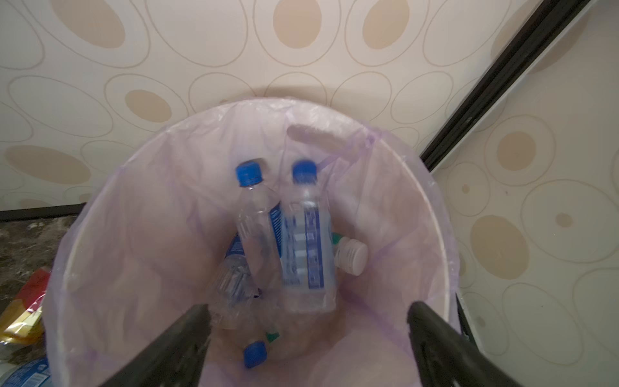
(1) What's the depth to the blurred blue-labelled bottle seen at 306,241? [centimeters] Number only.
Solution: 25.0
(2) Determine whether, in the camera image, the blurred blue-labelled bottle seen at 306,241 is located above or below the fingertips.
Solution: above
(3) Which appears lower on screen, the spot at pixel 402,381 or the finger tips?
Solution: the spot at pixel 402,381
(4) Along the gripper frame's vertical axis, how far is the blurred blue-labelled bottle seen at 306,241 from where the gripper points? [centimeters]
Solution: down 7.3
